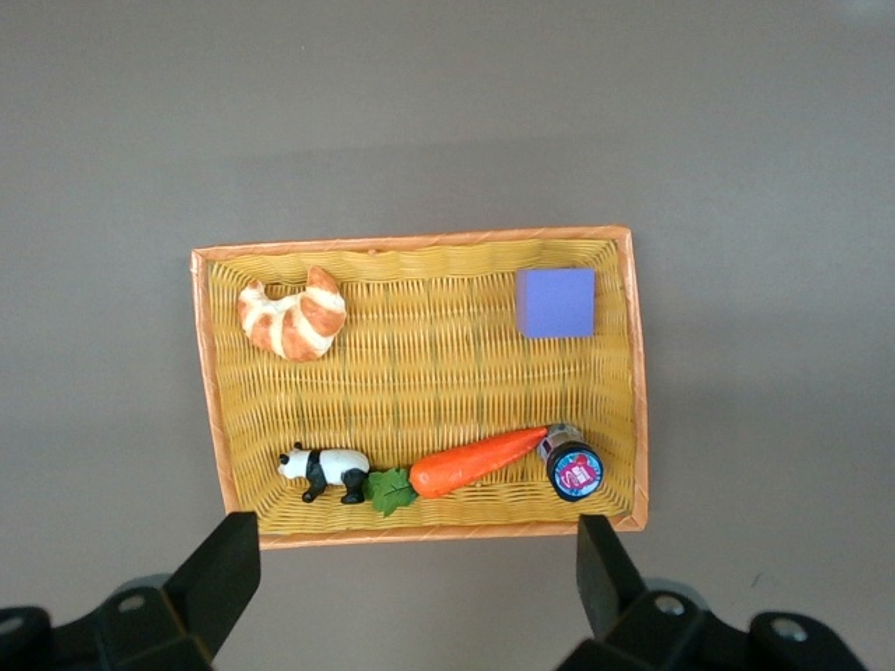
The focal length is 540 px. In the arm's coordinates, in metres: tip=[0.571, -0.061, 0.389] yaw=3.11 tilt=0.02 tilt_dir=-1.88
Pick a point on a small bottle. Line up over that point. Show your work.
Small bottle: pixel (574, 462)
Spot straight below the gripper: (440, 377)
Gap right in the image ≈ 0.117 m
Gap up in the image ≈ -0.066 m
Image right, in the arm's axes = (cos(yaw), sin(yaw)) = (cos(3.11), sin(3.11)) = (-1.000, 0.032)
Image up, in the arm's axes = (-sin(yaw), cos(yaw)) = (-0.032, -1.000)
Move = gap right · image right + gap up · image up = 0.117 · (-1.000, 0.032) + (-0.066) · (-0.032, -1.000) = (-0.115, 0.070) m
New position = tip + move = (0.571, -0.061) + (-0.115, 0.070) = (0.456, 0.009) m
Length of the move = √((-0.115)² + 0.070²) = 0.135 m
Lined up before moving (within 0.02 m)? 0.135 ≥ 0.02, so no
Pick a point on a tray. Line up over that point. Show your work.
Tray: pixel (430, 369)
Spot straight below the gripper: (440, 377)
Gap right in the image ≈ -0.010 m
Gap up in the image ≈ 0.008 m
Image right, in the arm's axes = (cos(yaw), sin(yaw)) = (cos(3.11), sin(3.11)) = (-1.000, 0.032)
Image up, in the arm's axes = (-sin(yaw), cos(yaw)) = (-0.032, -1.000)
Move = gap right · image right + gap up · image up = -0.010 · (-1.000, 0.032) + 0.008 · (-0.032, -1.000) = (0.010, -0.008) m
New position = tip + move = (0.571, -0.061) + (0.010, -0.008) = (0.581, -0.069) m
Length of the move = √(0.010² + (-0.008)²) = 0.013 m
Lined up before moving (within 0.02 m)? 0.013 < 0.02, so yes
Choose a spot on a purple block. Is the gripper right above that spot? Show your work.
Purple block: pixel (554, 297)
Spot straight below the gripper: (440, 377)
Gap right in the image ≈ 0.105 m
Gap up in the image ≈ 0.078 m
Image right, in the arm's axes = (cos(yaw), sin(yaw)) = (cos(3.11), sin(3.11)) = (-1.000, 0.032)
Image up, in the arm's axes = (-sin(yaw), cos(yaw)) = (-0.032, -1.000)
Move = gap right · image right + gap up · image up = 0.105 · (-1.000, 0.032) + 0.078 · (-0.032, -1.000) = (-0.107, -0.075) m
New position = tip + move = (0.571, -0.061) + (-0.107, -0.075) = (0.464, -0.136) m
Length of the move = √((-0.107)² + (-0.075)²) = 0.131 m
Lined up (within 0.02 m)? 0.131 ≥ 0.02, so no
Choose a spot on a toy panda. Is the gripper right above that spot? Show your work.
Toy panda: pixel (325, 467)
Spot straight below the gripper: (440, 377)
Gap right in the image ≈ -0.113 m
Gap up in the image ≈ -0.083 m
Image right, in the arm's axes = (cos(yaw), sin(yaw)) = (cos(3.11), sin(3.11)) = (-1.000, 0.032)
Image up, in the arm's axes = (-sin(yaw), cos(yaw)) = (-0.032, -1.000)
Move = gap right · image right + gap up · image up = -0.113 · (-1.000, 0.032) + (-0.083) · (-0.032, -1.000) = (0.116, 0.079) m
New position = tip + move = (0.571, -0.061) + (0.116, 0.079) = (0.687, 0.018) m
Length of the move = √(0.116² + 0.079²) = 0.140 m
Lined up (within 0.02 m)? 0.140 ≥ 0.02, so no
